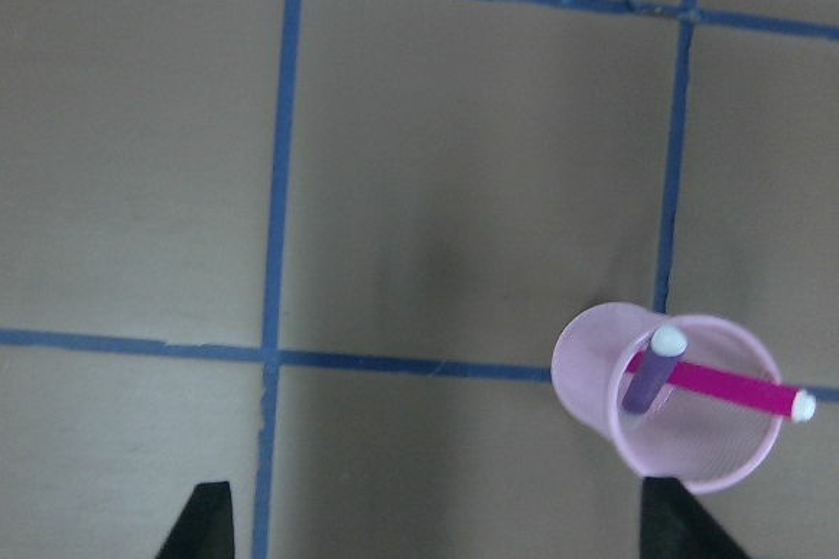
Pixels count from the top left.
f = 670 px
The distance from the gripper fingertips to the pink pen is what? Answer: about 22.3 cm
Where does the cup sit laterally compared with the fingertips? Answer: right: 16.3 cm
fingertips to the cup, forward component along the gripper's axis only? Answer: about 21.0 cm
